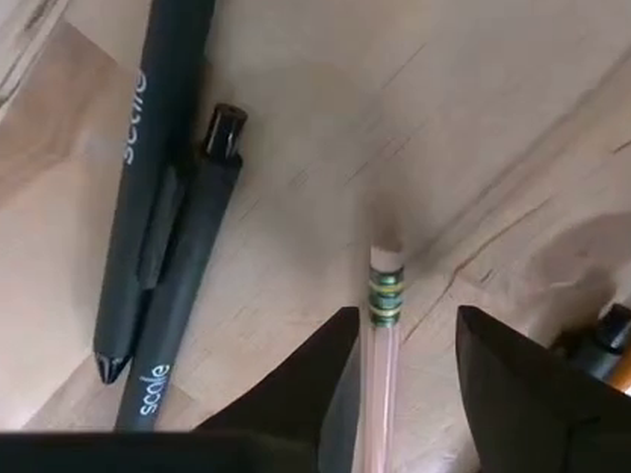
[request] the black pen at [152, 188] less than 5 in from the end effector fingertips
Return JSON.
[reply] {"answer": true}
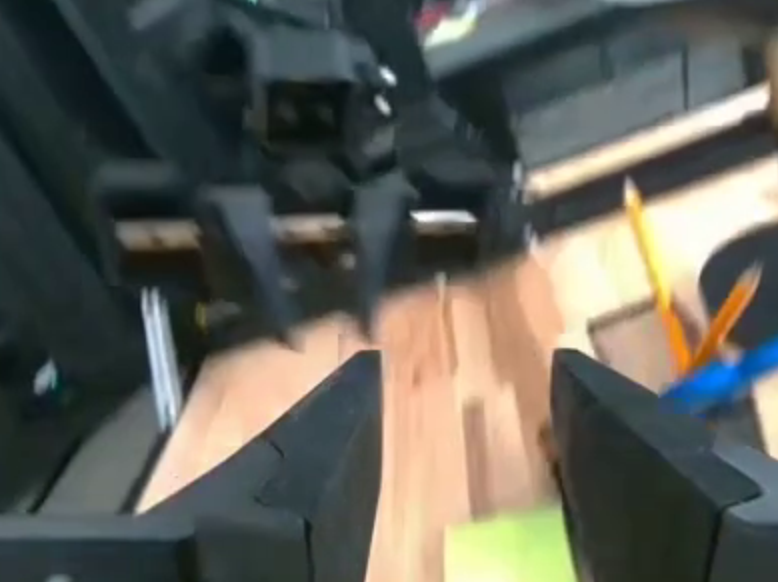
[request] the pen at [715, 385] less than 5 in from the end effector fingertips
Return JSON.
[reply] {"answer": false}
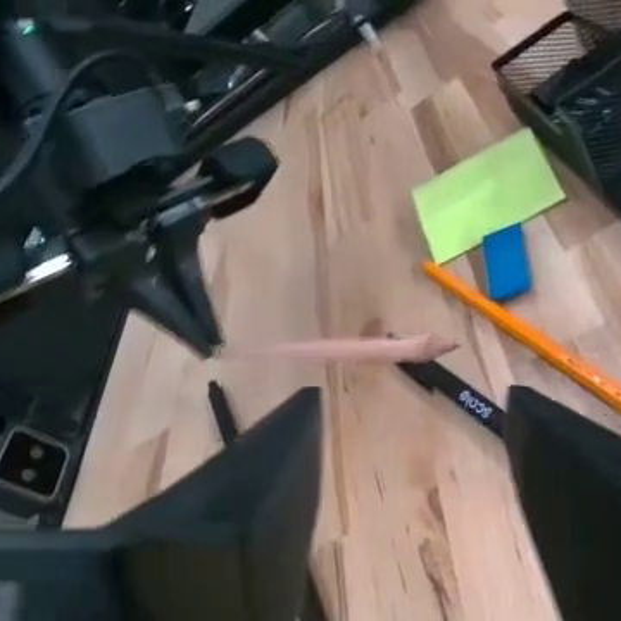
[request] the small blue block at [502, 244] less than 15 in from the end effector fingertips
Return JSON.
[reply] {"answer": true}
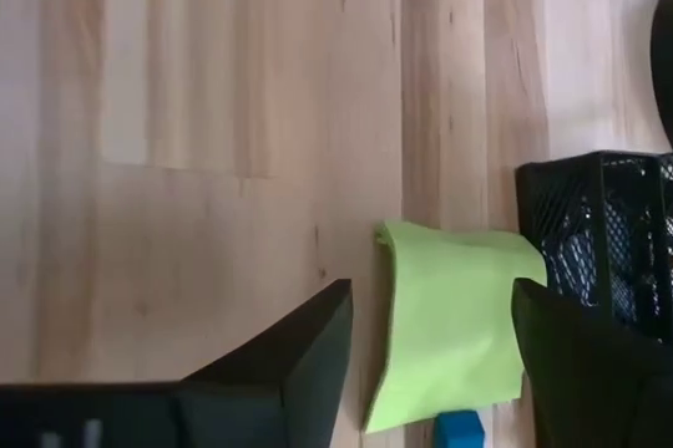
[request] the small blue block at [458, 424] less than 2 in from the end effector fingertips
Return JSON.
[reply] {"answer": false}
